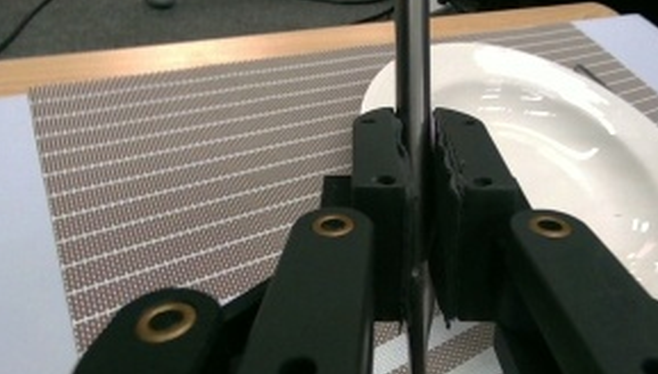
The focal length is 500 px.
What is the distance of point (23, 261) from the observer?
0.692ft

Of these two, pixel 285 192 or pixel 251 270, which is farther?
pixel 285 192

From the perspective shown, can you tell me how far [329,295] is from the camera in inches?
2.44

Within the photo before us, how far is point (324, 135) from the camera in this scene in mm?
288

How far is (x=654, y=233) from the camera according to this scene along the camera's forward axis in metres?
0.256

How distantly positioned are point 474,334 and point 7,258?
0.195 m

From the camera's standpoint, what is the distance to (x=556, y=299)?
2.30 inches

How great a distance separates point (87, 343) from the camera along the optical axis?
0.636 ft

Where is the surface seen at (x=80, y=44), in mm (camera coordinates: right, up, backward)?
(-631, 366, -1317)

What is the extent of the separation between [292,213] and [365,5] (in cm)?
162.5

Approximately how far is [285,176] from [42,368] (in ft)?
0.419

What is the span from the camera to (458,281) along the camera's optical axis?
8.4cm

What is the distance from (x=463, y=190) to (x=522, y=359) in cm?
2.7

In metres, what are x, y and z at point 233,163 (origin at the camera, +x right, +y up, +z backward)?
(-0.049, 0.013, -0.262)

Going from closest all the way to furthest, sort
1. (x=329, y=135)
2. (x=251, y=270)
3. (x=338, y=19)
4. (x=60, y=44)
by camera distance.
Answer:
1. (x=251, y=270)
2. (x=329, y=135)
3. (x=60, y=44)
4. (x=338, y=19)

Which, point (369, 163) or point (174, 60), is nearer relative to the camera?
point (369, 163)

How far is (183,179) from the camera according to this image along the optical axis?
25.0cm

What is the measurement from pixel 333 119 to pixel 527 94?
0.131 meters

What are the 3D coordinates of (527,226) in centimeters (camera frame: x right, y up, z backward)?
(3.0, -0.6, -7.2)

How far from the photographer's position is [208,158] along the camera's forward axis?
0.855ft

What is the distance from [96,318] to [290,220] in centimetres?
8.9

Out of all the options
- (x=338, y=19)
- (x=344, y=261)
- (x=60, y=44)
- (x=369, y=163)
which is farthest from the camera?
(x=338, y=19)

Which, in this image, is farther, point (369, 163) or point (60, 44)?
point (60, 44)
